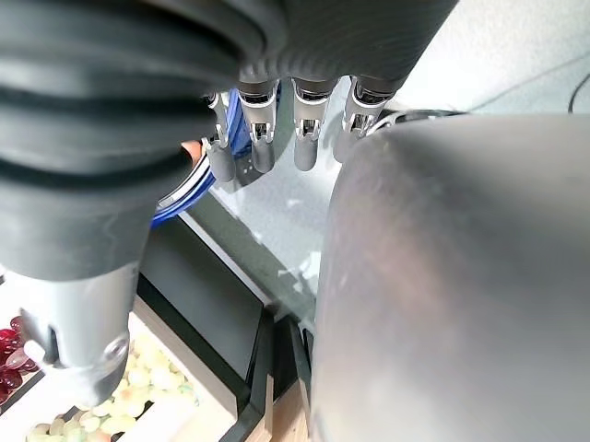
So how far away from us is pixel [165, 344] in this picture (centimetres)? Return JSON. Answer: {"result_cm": 35.4}
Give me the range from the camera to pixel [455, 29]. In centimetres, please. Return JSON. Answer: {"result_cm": 56.0}
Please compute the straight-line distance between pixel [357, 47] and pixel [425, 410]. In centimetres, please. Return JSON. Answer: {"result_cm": 11.1}
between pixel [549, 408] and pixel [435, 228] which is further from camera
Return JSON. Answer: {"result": "pixel [435, 228]"}
